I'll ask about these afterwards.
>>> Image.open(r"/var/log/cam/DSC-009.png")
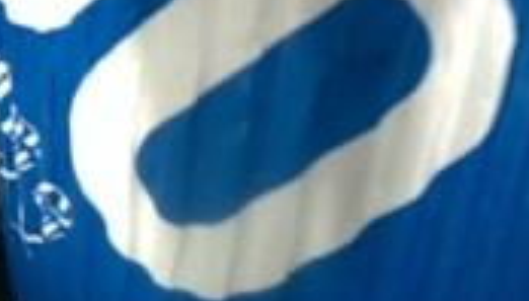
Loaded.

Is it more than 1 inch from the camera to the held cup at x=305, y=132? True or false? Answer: True.
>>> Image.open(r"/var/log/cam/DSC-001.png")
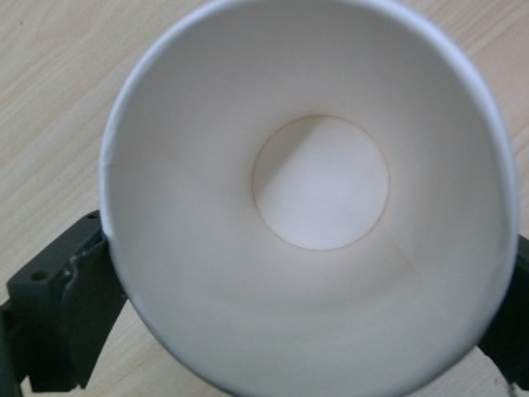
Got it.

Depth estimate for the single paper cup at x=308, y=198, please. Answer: From where the picture was taken, the single paper cup at x=308, y=198 is about 5.2 inches away.
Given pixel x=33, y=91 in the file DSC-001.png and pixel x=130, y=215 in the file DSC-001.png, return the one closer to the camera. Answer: When pixel x=33, y=91 in the file DSC-001.png and pixel x=130, y=215 in the file DSC-001.png are compared by distance to the camera, the closer is pixel x=130, y=215 in the file DSC-001.png.
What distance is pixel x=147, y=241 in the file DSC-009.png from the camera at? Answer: Pixel x=147, y=241 in the file DSC-009.png lies at roughly 1.9 inches from the camera.
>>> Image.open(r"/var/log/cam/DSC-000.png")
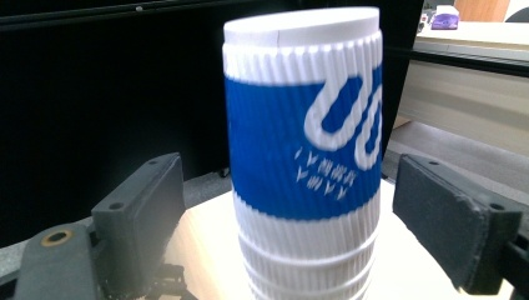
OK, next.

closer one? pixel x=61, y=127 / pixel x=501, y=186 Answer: Depth-wise, of pixel x=61, y=127 and pixel x=501, y=186, the nearer is pixel x=61, y=127.
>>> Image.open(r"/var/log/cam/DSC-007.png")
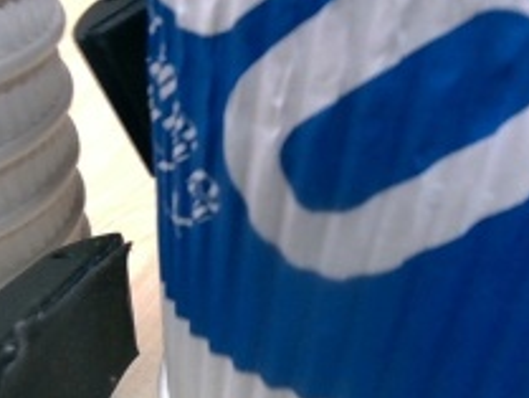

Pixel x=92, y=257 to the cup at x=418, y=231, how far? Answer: The straight-line distance between pixel x=92, y=257 and the cup at x=418, y=231 is 2.2 inches.
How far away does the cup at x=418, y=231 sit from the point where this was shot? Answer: The estimated depth of the cup at x=418, y=231 from the camera is 1.9 inches.
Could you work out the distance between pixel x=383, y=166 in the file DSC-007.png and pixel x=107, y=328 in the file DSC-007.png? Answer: Straight-line distance, pixel x=383, y=166 in the file DSC-007.png to pixel x=107, y=328 in the file DSC-007.png: 2.2 inches.
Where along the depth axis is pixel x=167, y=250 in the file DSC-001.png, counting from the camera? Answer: The distance from the camera to pixel x=167, y=250 in the file DSC-001.png comes out to 3.5 inches.
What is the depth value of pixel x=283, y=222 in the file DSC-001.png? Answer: In camera coordinates, pixel x=283, y=222 in the file DSC-001.png has a depth of 5.2 inches.
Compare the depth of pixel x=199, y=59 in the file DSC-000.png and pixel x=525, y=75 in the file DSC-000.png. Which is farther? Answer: Comparing pixel x=525, y=75 in the file DSC-000.png and pixel x=199, y=59 in the file DSC-000.png, the more distant object is pixel x=199, y=59 in the file DSC-000.png.
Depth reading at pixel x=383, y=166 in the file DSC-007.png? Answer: The camera sees pixel x=383, y=166 in the file DSC-007.png at a depth of 1.8 inches.
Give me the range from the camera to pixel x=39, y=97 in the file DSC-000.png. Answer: Measured from the camera, pixel x=39, y=97 in the file DSC-000.png is 38.9 inches away.
